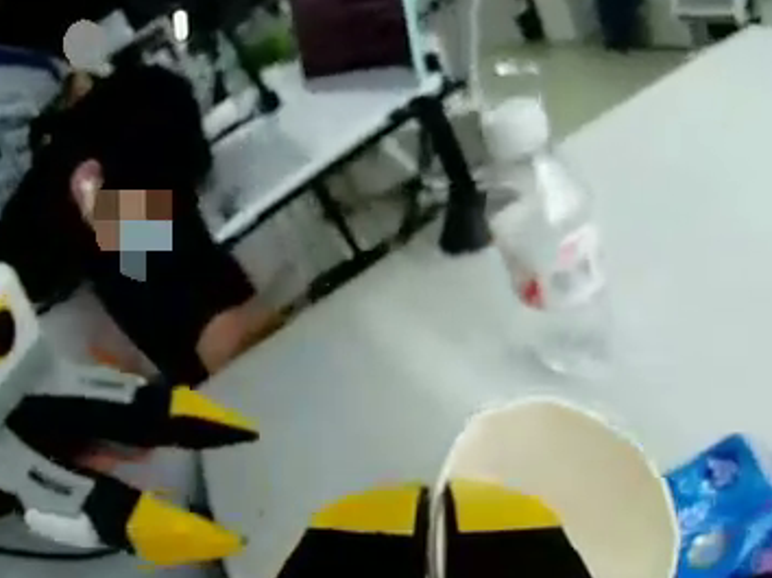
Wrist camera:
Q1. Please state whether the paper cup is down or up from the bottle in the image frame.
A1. down

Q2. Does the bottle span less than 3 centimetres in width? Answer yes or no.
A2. no

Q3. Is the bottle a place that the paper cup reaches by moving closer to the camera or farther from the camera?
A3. farther

